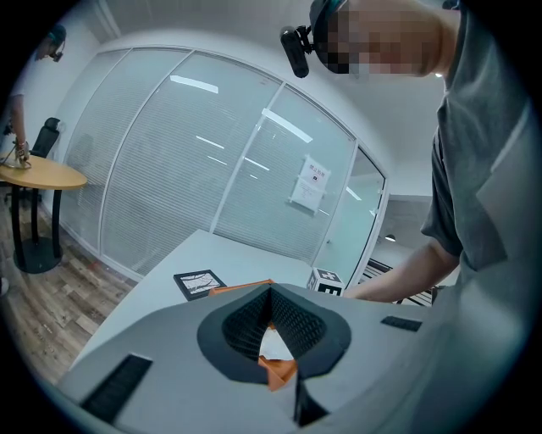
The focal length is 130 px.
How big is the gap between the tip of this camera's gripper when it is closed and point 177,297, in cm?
36.9

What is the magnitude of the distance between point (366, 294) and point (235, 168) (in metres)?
1.055

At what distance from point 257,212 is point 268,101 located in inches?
41.38

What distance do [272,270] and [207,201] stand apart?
2.319ft

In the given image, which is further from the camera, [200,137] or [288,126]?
[288,126]

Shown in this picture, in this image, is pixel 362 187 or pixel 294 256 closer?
pixel 294 256

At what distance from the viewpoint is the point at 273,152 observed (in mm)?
1038

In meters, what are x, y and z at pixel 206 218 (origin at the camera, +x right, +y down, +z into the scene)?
(-0.519, 0.008, 0.949)

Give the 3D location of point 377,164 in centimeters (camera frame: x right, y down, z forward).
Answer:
(155.2, -77.1, 148.9)

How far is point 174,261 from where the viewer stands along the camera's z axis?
16.57 inches

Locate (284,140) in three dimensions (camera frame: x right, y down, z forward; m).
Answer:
(0.112, -0.694, 1.048)

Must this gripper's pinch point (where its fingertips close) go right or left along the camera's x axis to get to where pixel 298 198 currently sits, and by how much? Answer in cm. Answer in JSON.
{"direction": "right", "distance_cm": 24.2}

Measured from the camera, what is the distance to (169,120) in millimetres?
734

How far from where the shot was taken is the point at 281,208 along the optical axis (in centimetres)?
113.2

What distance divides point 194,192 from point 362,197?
1.926 metres

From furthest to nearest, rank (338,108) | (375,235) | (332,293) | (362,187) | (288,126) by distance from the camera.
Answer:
(375,235) > (362,187) > (338,108) > (288,126) > (332,293)

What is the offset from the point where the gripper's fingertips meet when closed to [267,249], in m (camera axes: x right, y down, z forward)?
(-0.049, 0.243, 1.036)

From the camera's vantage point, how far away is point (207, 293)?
34.5 centimetres

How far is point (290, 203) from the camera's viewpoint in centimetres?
115.1

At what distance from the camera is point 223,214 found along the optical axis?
38.88 inches

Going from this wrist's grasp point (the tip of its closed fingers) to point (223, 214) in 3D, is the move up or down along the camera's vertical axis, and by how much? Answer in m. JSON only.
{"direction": "up", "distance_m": 0.079}

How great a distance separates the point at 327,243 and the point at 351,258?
2.076ft

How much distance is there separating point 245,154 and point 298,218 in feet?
2.417

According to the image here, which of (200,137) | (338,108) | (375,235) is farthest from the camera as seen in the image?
(375,235)

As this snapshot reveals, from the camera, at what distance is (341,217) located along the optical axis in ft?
4.634

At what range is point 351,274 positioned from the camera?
1672mm

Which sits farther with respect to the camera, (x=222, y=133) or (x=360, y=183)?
(x=360, y=183)
